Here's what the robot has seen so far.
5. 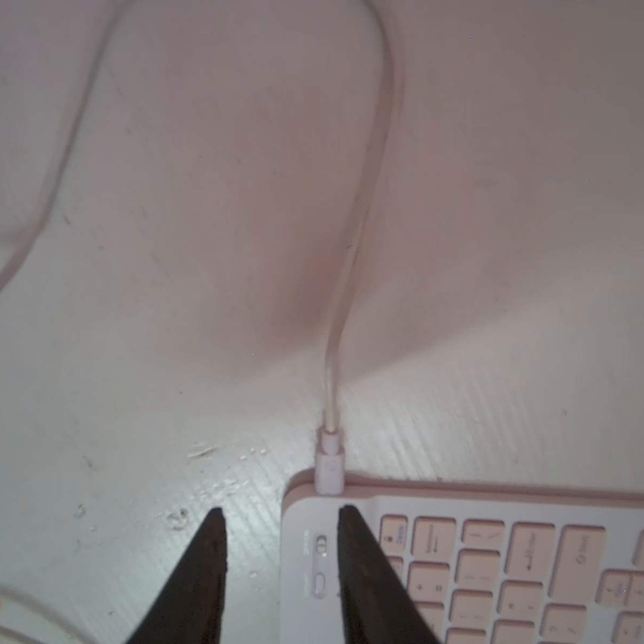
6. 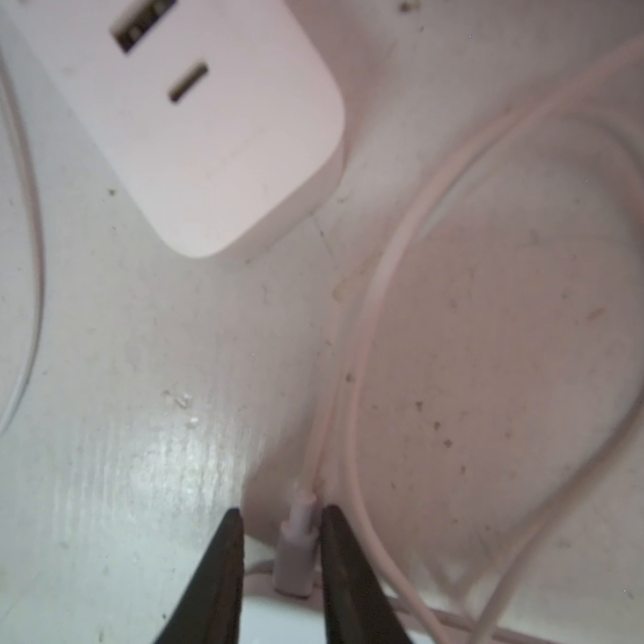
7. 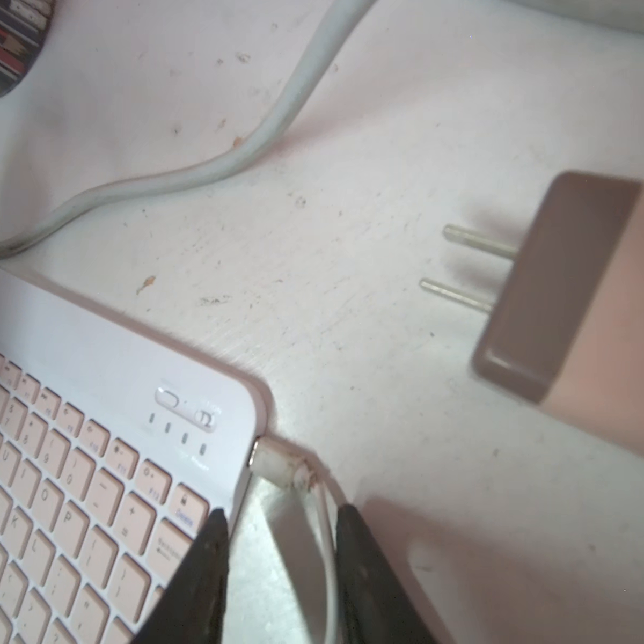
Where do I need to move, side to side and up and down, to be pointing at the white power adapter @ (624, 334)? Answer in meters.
The gripper is lined up with the white power adapter @ (624, 334) once it moves 0.056 meters to the right and 0.059 meters up.
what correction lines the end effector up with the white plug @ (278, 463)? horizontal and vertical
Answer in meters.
Aligning the claw with the white plug @ (278, 463) in the tool frame takes 0.003 meters to the left and 0.008 meters up.
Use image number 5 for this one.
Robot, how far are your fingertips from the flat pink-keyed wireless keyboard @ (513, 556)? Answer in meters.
From the end effector fingertips to the flat pink-keyed wireless keyboard @ (513, 556) it is 0.098 meters.
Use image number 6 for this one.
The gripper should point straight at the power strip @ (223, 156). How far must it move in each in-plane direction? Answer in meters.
To center the power strip @ (223, 156) on the tool axis, the gripper moves 0.012 meters to the left and 0.084 meters up.
